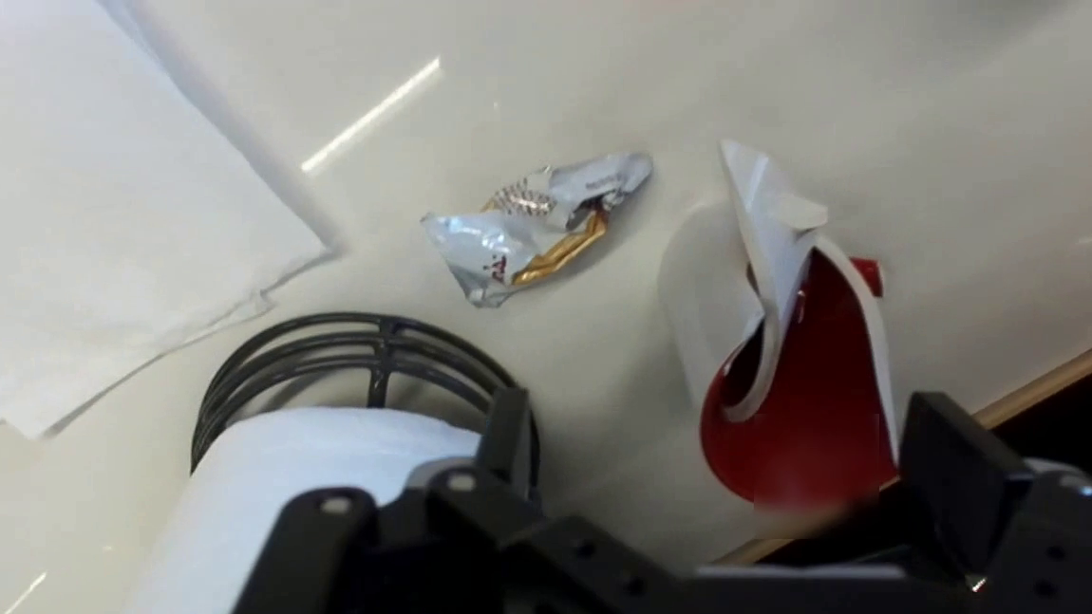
To group a napkin with the paper towel roll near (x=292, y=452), which side of the photo, right or left, should it be placed on?
[1] right [2] left
[2] left
Turn this picture through a half turn: is the paper towel roll then on the left or right of it?
[1] left [2] right
[2] right
With scissors working up from the picture's bottom, which of the paper towel roll or the foil wrapper do they reach first?
[1] the foil wrapper [2] the paper towel roll
[2] the paper towel roll
Turn the image a quarter turn anticlockwise: which of the paper towel roll or the foil wrapper is then nearer the right-hand edge?
[1] the paper towel roll [2] the foil wrapper
[1] the paper towel roll
